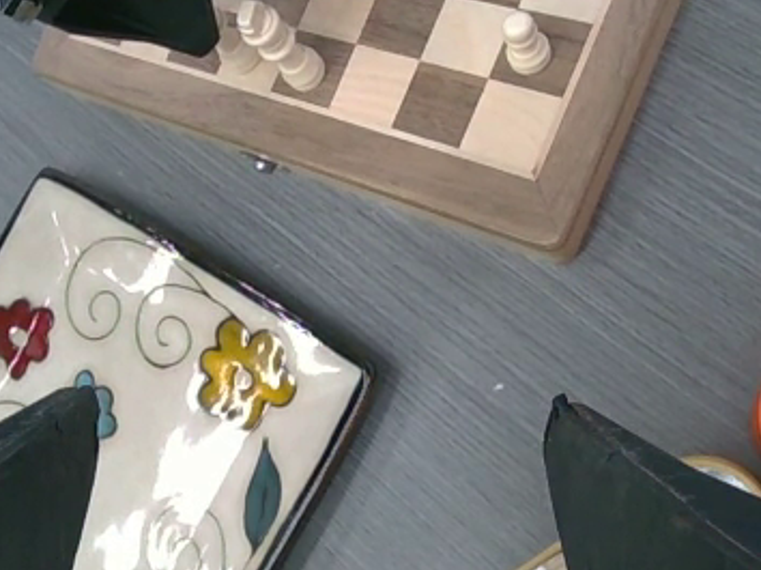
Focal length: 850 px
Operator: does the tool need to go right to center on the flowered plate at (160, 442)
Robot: no
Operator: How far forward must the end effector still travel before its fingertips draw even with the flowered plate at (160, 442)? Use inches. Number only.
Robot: 4.4
